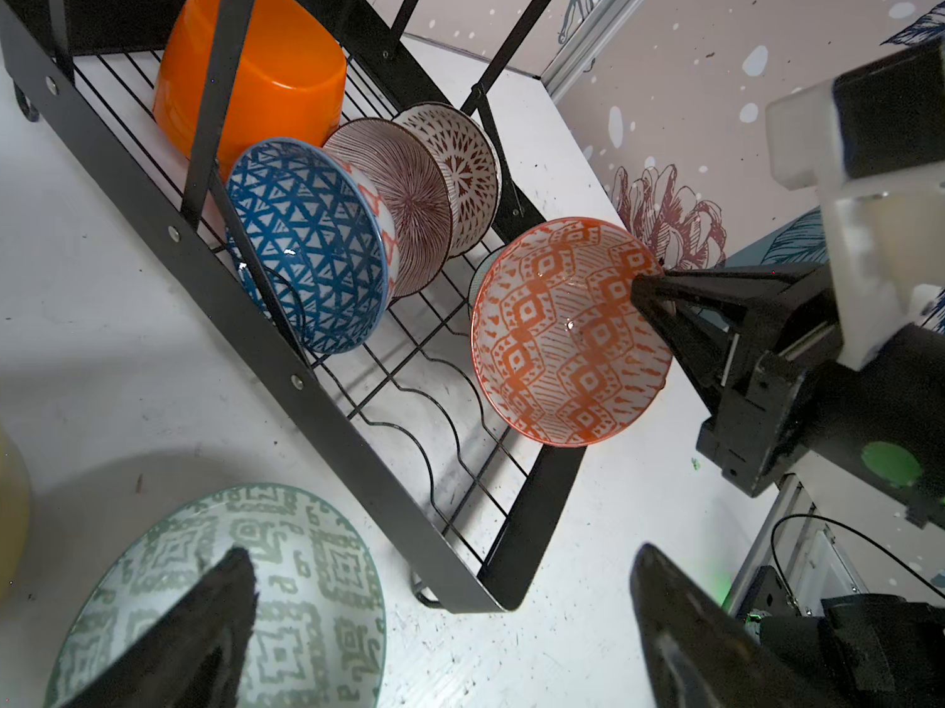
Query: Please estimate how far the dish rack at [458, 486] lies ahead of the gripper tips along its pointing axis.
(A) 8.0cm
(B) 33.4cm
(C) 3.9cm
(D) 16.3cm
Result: (D) 16.3cm
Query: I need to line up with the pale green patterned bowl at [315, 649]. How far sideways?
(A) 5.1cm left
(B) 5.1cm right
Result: (A) 5.1cm left
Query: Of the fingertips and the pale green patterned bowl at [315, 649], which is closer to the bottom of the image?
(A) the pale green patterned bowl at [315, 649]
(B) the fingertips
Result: (A) the pale green patterned bowl at [315, 649]
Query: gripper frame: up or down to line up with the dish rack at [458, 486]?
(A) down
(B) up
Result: (A) down
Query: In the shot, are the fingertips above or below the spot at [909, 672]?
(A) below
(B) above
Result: (B) above
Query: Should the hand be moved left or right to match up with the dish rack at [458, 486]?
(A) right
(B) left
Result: (A) right
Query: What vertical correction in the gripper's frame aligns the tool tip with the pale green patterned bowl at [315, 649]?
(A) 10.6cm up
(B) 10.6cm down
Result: (B) 10.6cm down
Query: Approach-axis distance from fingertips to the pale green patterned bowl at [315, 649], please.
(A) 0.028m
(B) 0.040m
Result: (B) 0.040m
